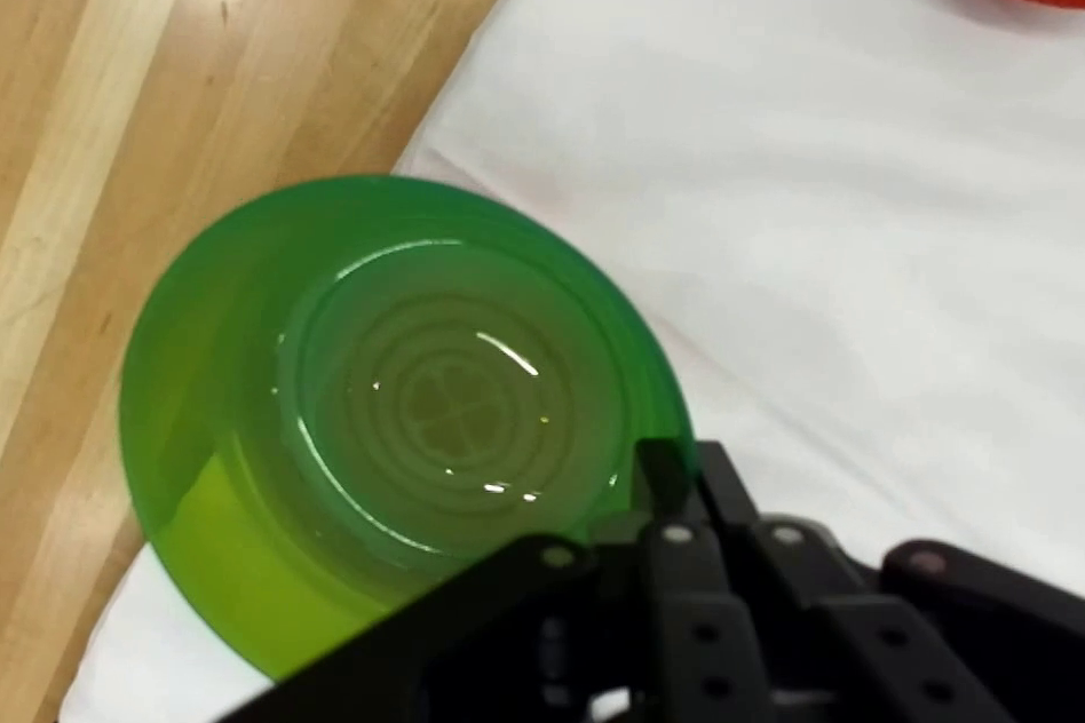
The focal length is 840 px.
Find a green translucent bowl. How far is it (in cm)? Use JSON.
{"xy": [401, 383], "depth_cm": 20.2}
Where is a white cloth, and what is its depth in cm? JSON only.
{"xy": [915, 197], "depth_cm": 25.8}
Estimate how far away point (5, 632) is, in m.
0.35
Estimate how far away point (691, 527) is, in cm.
12.8
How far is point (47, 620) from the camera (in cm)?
34.6
